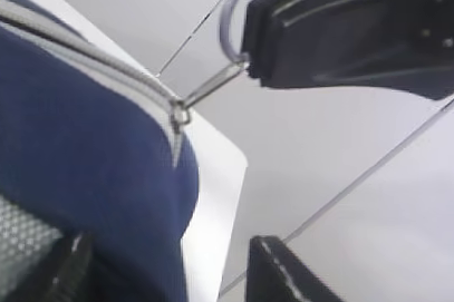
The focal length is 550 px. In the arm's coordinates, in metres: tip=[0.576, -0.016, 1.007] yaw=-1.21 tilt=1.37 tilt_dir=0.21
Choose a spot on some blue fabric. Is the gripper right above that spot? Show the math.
Blue fabric: at (15, 110)
Where the gripper would land: (162, 282)
Gap right in the image: about -0.045 m
Gap up in the image: about 0.025 m
Image right, in the arm's axes = (cos(yaw), sin(yaw)) = (cos(-1.21), sin(-1.21)) = (0.353, -0.936)
Image up, in the arm's axes = (-sin(yaw), cos(yaw)) = (0.936, 0.353)
Move = gap right * image right + gap up * image up = -0.045 * (0.353, -0.936) + 0.025 * (0.936, 0.353) = (0.008, 0.051) m
New position = tip + move = (0.576, -0.016) + (0.008, 0.051) = (0.584, 0.035) m
Distance to move = sqrt(0.008^2 + 0.051^2) = 0.052 m
Lined up (within 0.02 m)? 0.052 >= 0.02, so no
